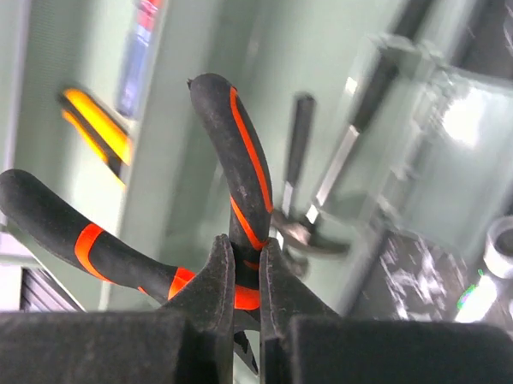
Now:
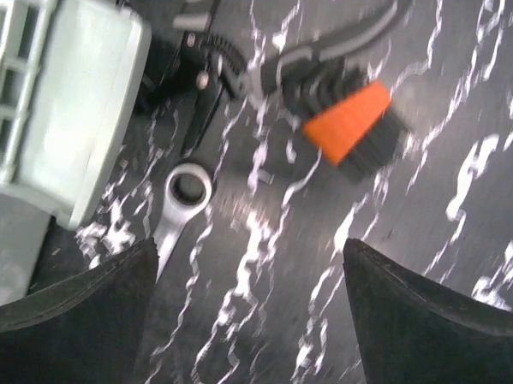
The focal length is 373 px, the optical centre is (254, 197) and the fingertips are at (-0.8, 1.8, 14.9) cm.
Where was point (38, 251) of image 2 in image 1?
[356, 291]
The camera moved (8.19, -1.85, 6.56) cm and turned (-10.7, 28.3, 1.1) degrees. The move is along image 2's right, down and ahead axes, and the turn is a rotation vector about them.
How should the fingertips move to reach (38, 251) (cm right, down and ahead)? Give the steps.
In image 1: (356, 291)
Lens distortion: small
Corrected for the turn = (356, 291) rotated by (10.7, -28.3, -1.1) degrees = (168, 217)
Parallax in x = 168 - 38 = 130 px
Pixels from centre = 168 - 254 = -86 px
Depth = (focal length × move right - pixels from centre × move ahead) / parallax = (373 × 8.19 - (-86) × 6.56) / 130 = (3054.87 - (-564.16)) / 130 = 3619.03 / 130 = 27.8 cm
Right of the camera ≈ -16.3 cm
Down from the camera ≈ 4.1 cm
Offset = (right, down, depth) - fingertips = (-16.3, 4.1, 27.8) - (-0.8, 1.8, 14.9) = (-15.5, 2.3, 12.9) cm
If I closed now, would that point be between the fingertips? no
